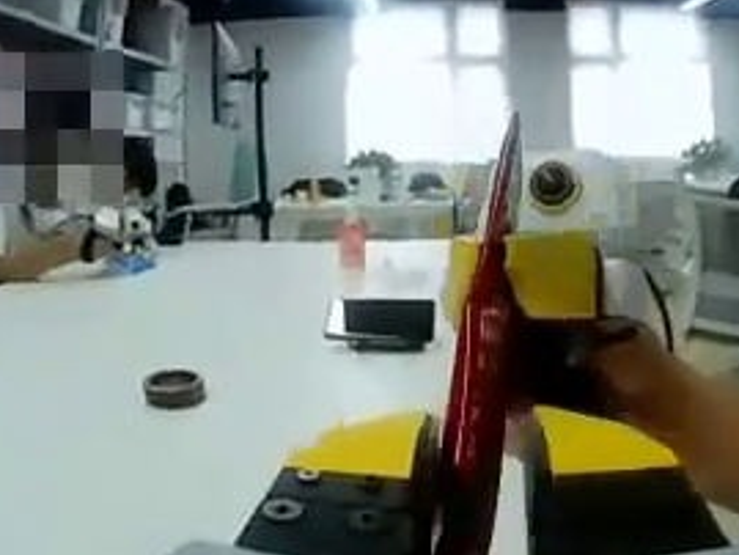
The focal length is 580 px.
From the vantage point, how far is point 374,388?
0.734 m

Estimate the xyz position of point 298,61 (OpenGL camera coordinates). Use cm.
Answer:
(-73.7, 200.5, -526.1)

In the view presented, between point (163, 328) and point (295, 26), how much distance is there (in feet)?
16.143

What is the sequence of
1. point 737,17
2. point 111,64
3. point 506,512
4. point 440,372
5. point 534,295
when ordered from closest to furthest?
point 534,295
point 506,512
point 440,372
point 111,64
point 737,17

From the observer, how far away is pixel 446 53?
16.507ft

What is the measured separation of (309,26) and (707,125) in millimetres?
4029

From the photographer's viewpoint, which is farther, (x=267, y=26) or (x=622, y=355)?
(x=267, y=26)

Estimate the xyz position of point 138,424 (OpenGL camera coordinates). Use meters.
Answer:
(-0.271, -0.179, -0.625)

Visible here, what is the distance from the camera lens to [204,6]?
493.9cm

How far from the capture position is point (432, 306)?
892 millimetres

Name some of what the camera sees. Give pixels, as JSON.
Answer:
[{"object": "red coffee pouch", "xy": [473, 375]}]

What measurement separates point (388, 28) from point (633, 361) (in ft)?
17.526

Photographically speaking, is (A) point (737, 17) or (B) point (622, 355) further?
(A) point (737, 17)

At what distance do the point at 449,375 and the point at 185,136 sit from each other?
180.29 inches

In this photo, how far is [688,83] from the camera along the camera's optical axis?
4.730 meters

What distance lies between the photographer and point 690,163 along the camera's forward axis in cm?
428.3

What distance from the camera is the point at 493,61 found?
16.372 feet

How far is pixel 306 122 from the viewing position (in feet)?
17.392
